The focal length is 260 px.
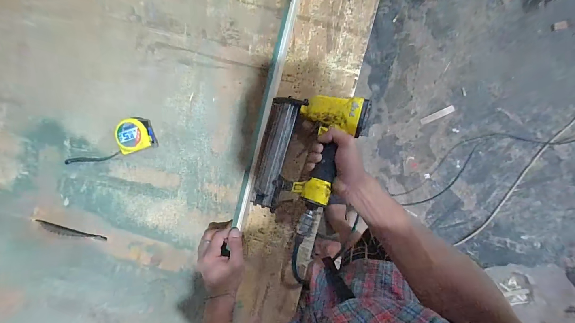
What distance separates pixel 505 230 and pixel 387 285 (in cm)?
117.0

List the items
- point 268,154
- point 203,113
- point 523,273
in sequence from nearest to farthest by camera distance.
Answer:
point 268,154, point 203,113, point 523,273

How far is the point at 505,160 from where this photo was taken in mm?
1255

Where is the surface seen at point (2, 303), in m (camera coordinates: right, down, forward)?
(-0.674, 0.336, 0.623)

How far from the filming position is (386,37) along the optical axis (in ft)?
4.216

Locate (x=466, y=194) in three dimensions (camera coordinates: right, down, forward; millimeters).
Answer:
(865, 161, 1270)

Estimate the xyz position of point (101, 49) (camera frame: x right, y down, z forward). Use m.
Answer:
(-0.381, -0.231, 0.540)

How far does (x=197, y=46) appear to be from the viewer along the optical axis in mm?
537

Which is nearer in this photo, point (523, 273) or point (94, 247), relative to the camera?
point (94, 247)

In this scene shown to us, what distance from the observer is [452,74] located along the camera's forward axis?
4.246 ft

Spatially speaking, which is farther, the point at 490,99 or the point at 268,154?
the point at 490,99

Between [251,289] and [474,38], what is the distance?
4.974 ft

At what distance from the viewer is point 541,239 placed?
4.049ft

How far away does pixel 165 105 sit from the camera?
1.789 ft

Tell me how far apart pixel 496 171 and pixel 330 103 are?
1221mm

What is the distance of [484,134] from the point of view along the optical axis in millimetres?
1246

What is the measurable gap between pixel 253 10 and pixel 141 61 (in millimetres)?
251

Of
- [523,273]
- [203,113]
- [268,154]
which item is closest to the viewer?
[268,154]

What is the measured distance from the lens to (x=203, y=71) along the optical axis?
1.757ft

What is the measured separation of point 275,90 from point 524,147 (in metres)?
1.361

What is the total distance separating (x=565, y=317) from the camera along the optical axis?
1261mm

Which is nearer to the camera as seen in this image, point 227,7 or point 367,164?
point 227,7

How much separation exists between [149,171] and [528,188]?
160.6 centimetres
